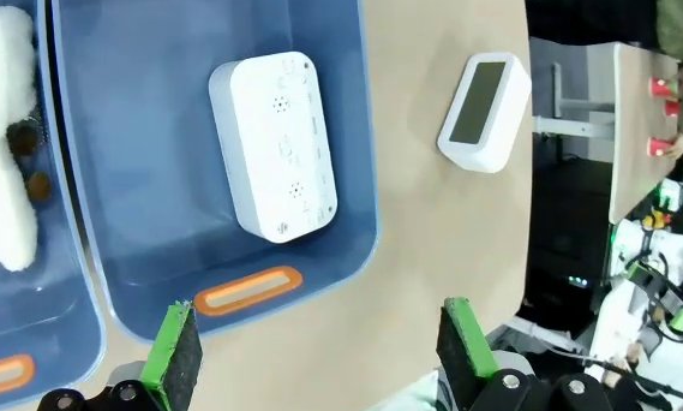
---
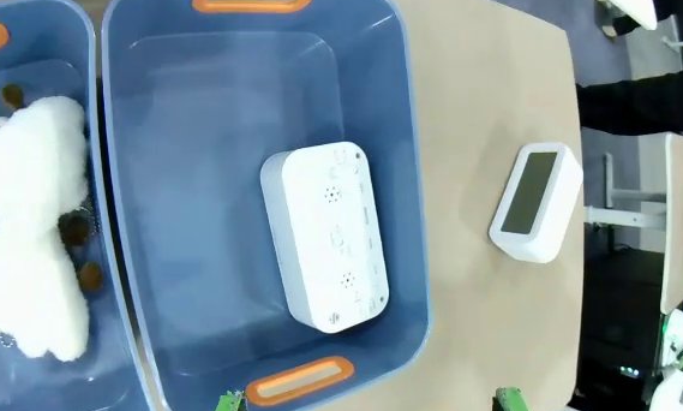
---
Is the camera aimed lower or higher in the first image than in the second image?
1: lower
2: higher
1

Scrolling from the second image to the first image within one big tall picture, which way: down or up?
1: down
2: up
1

